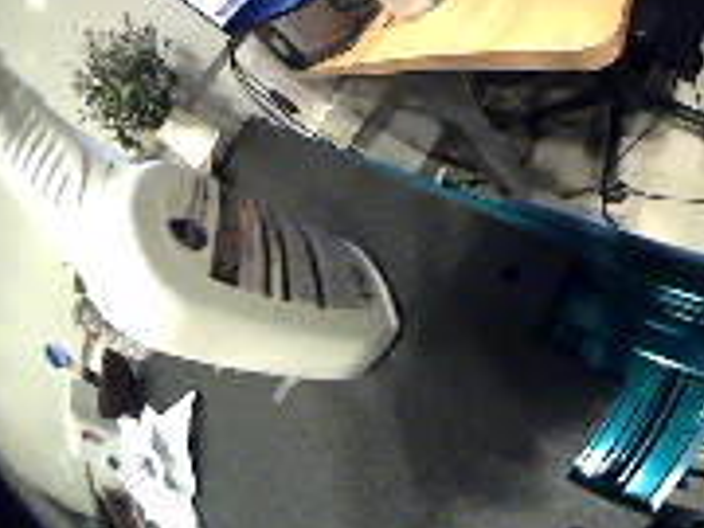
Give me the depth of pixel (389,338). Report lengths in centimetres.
16.5 centimetres
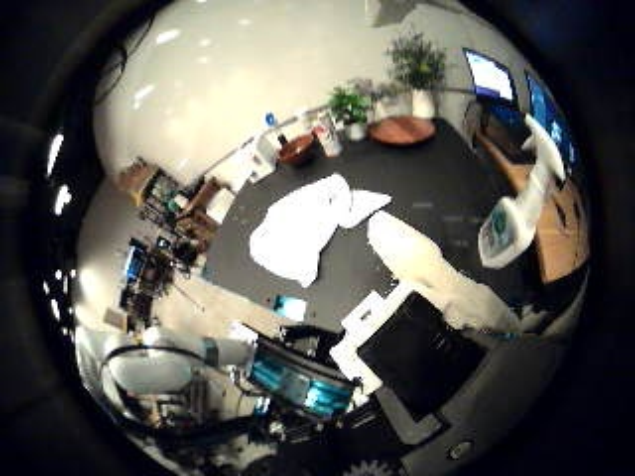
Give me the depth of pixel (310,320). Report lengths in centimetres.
31.5 centimetres
